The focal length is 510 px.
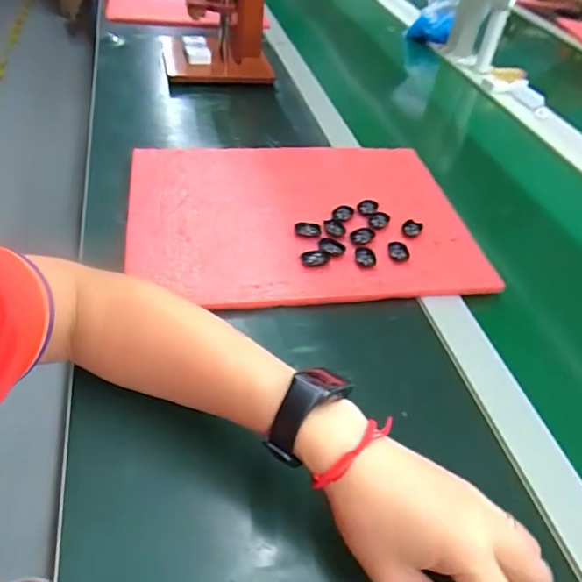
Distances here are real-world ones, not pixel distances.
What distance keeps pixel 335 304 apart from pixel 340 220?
0.122 m

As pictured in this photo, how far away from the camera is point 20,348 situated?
27.3cm

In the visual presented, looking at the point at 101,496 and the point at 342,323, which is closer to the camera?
the point at 101,496

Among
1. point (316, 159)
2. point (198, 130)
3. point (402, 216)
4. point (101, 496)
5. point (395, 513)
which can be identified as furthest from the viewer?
point (198, 130)

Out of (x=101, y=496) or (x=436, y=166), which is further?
(x=436, y=166)

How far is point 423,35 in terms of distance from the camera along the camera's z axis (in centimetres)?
107.0

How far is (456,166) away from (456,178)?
0.029 metres

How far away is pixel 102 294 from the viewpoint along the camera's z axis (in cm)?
32.3

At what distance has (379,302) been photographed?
1.467 ft

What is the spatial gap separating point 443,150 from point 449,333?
0.718 metres

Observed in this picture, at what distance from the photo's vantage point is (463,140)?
38.58 inches

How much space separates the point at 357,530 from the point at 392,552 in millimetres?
20

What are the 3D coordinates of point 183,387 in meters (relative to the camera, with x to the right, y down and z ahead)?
(-0.070, 0.063, 0.330)

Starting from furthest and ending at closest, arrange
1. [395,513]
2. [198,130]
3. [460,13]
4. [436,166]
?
[436,166] → [460,13] → [198,130] → [395,513]

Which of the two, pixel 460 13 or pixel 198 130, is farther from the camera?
pixel 460 13

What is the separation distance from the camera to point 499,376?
1.407 ft

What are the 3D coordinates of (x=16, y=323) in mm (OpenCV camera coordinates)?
(-146, 18, 269)

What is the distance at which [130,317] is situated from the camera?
322mm

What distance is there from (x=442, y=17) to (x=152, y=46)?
1.957 ft

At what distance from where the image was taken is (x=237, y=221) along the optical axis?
51.0 cm

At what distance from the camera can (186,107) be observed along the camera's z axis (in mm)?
831

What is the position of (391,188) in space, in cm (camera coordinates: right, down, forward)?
(11.0, -11.3, 55.3)

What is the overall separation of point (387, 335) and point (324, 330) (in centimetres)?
5.5
